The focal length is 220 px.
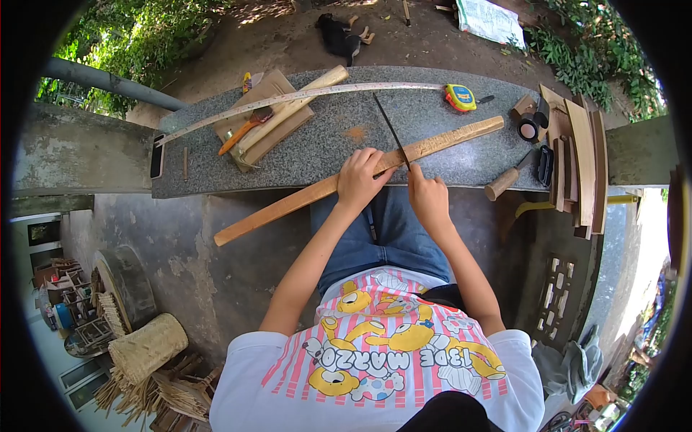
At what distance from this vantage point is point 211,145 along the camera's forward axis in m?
0.497

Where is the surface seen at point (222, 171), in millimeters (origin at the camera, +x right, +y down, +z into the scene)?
(-331, -126, 498)

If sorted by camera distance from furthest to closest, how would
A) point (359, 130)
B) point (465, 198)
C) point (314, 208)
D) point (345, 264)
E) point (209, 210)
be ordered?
point (209, 210) > point (465, 198) > point (314, 208) > point (345, 264) > point (359, 130)

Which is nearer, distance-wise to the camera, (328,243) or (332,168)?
(328,243)

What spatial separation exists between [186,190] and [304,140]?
1.286 ft

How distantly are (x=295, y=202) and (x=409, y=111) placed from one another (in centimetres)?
32.5

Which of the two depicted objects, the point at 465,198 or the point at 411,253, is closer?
the point at 411,253

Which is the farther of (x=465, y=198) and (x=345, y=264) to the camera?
(x=465, y=198)

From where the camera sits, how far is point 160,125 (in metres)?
0.525

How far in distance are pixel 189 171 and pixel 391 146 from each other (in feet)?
1.848

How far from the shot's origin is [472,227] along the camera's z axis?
993 millimetres

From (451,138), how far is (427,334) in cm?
37.9

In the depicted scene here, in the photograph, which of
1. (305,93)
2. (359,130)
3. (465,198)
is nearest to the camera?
(305,93)

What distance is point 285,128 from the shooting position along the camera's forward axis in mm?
455

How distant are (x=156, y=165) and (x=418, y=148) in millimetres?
807

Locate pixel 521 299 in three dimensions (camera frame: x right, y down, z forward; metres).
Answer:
(1.029, 0.479, 0.960)

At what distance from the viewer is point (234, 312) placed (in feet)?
3.969

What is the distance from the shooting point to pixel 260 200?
3.536 feet

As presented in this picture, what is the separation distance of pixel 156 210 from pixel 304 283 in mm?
1666

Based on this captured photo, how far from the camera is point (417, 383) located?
0.171 m

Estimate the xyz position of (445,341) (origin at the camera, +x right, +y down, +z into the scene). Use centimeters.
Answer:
(11.2, 14.2, 21.1)

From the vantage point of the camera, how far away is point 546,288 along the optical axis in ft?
2.636

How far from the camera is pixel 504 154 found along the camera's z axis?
1.373 feet
